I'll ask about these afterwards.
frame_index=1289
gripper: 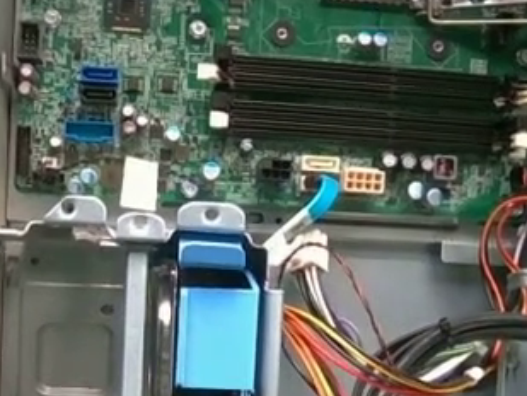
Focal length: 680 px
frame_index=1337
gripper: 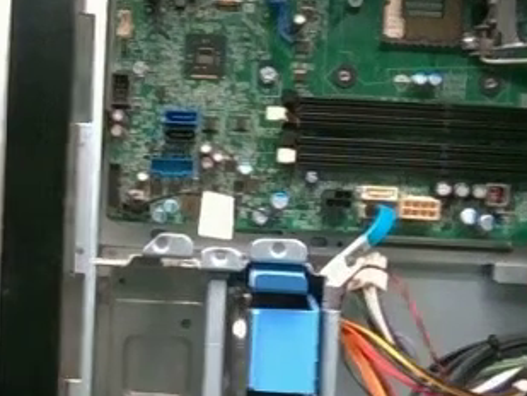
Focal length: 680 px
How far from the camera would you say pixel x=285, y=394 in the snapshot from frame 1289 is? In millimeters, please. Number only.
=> 331
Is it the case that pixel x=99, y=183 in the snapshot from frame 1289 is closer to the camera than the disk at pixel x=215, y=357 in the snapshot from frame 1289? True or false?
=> false
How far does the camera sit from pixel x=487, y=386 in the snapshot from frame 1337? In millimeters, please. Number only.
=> 344
